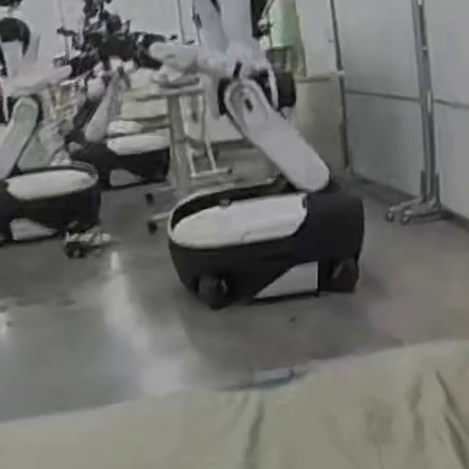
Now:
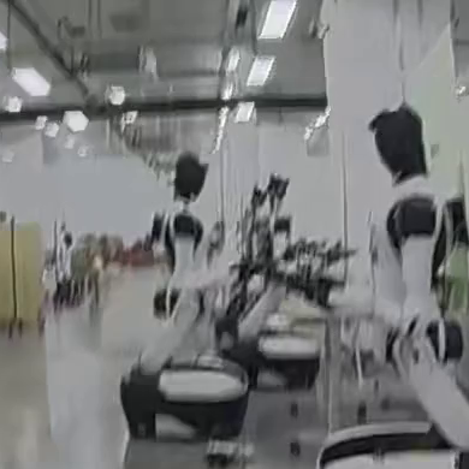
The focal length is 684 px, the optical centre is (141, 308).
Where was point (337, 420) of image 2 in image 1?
[186, 188]
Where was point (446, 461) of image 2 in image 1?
[293, 201]
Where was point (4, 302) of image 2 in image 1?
out of view
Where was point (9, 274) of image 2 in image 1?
out of view
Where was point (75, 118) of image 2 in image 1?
out of view
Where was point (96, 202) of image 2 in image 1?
out of view
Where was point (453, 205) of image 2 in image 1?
out of view
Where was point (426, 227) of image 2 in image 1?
out of view
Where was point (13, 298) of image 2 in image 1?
out of view
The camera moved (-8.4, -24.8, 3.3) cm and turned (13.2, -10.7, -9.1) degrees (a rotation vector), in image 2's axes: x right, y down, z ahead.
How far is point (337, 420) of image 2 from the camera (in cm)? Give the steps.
In image 1: (186, 188)
Lens distortion: too large to triangulate
Depth ≈ 395.4 cm
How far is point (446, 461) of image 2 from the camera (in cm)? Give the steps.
In image 1: (293, 201)
Lens distortion: too large to triangulate
Depth ≈ 221.9 cm
